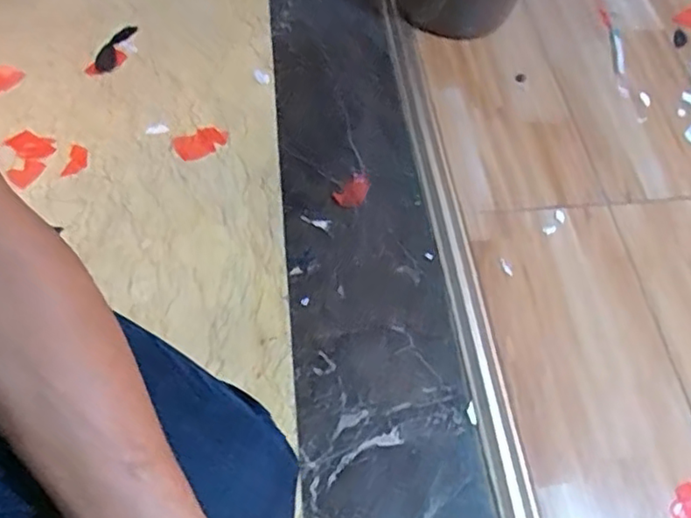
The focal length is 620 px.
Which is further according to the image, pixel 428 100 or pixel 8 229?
pixel 428 100

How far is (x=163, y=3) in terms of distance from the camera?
1.04 m

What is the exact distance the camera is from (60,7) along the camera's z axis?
3.328 feet

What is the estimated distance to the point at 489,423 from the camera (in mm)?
675

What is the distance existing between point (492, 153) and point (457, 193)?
8.9 centimetres

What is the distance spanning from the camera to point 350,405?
68.7 centimetres

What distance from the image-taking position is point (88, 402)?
0.32m

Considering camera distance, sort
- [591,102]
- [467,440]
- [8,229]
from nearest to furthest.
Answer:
[8,229] < [467,440] < [591,102]

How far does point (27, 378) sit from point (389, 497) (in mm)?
422

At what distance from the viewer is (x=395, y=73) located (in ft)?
3.10

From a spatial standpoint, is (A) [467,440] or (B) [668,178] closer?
(A) [467,440]

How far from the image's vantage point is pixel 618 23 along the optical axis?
101.0 cm

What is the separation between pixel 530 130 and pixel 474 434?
0.45 meters

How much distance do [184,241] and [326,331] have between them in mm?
218

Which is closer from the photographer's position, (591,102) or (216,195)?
(216,195)

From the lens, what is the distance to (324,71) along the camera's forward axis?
3.148 ft

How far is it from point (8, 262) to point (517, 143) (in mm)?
708

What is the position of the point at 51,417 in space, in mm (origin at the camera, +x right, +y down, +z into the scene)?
(-151, 82, 319)

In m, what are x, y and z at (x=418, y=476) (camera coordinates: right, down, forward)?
(0.076, 0.227, 0.648)

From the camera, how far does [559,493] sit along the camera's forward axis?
0.64 m

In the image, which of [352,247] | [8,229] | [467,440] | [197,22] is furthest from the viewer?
[197,22]

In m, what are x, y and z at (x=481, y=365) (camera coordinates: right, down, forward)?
(0.156, 0.122, 0.711)
